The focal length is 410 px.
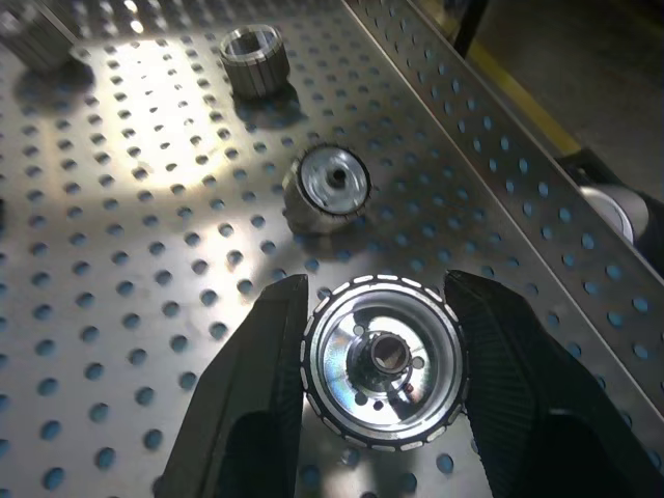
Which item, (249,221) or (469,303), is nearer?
(469,303)

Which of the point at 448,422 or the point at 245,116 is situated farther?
the point at 245,116

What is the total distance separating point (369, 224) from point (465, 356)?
0.354 feet

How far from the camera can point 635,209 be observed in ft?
1.186

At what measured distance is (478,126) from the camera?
21.3 cm

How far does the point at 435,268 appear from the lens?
0.601 feet

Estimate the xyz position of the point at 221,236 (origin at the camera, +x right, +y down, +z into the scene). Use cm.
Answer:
(-5.0, -0.7, 18.0)

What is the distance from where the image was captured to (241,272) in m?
0.171

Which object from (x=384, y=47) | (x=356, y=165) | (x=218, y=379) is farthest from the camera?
(x=384, y=47)

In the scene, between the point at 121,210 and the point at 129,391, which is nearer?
the point at 129,391

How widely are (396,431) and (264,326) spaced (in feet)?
0.123

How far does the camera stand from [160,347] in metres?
0.151

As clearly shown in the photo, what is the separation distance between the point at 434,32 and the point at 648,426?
0.217 metres

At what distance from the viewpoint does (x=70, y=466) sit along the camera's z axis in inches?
5.05

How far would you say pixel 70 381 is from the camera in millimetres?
141

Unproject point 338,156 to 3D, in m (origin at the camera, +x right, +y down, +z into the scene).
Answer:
(0.002, -0.042, 0.179)

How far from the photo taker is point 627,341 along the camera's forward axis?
0.546 ft

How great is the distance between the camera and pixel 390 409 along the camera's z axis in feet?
0.299

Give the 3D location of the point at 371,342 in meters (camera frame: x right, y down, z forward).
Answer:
(0.009, 0.021, 0.095)

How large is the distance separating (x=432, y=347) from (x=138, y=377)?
0.108 meters

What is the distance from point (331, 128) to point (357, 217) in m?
0.063

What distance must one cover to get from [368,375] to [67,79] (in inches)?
9.47

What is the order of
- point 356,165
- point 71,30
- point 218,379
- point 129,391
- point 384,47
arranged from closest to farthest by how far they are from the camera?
1. point 218,379
2. point 129,391
3. point 356,165
4. point 71,30
5. point 384,47
